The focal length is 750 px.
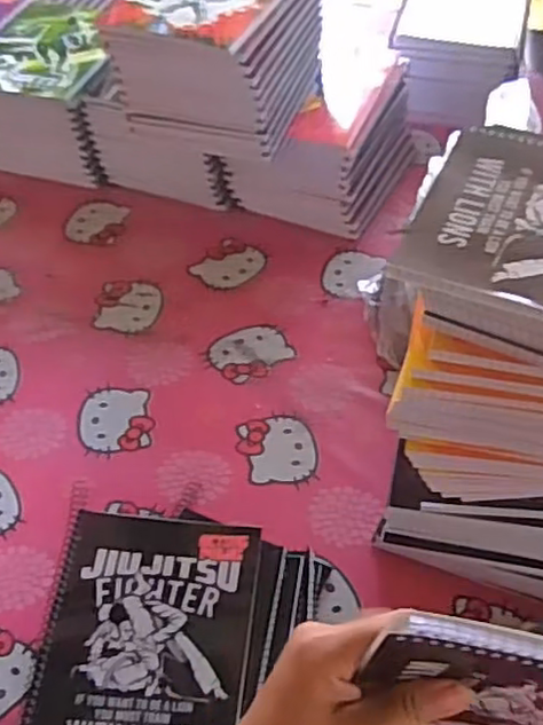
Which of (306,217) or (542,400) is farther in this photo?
(306,217)

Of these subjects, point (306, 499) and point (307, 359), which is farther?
point (307, 359)

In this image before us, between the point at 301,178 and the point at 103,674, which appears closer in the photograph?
the point at 103,674

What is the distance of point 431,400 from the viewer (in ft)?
1.553

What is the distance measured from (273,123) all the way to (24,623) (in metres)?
0.542

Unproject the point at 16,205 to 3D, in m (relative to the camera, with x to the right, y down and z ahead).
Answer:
(-0.309, -0.181, 1.005)

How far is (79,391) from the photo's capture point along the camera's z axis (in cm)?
78.1

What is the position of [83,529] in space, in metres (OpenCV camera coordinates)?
(-0.146, 0.133, 0.584)

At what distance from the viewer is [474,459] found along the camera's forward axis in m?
0.497

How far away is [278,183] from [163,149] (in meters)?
0.141

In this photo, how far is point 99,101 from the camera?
36.79 inches

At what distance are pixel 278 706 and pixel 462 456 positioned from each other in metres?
0.252

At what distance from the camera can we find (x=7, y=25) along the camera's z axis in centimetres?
105.9

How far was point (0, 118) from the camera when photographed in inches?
39.49

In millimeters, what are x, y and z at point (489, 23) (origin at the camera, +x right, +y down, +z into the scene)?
(501, -743, 1824)

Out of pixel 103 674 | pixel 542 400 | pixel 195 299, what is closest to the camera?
pixel 542 400

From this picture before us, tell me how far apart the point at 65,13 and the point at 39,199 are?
0.770 feet

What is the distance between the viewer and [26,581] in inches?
24.98

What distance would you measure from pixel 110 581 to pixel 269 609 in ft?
0.404

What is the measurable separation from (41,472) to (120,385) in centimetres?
12.3

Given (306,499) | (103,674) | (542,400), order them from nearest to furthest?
1. (542,400)
2. (103,674)
3. (306,499)

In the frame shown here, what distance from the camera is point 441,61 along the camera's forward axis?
96.6 centimetres

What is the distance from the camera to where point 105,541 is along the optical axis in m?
0.579
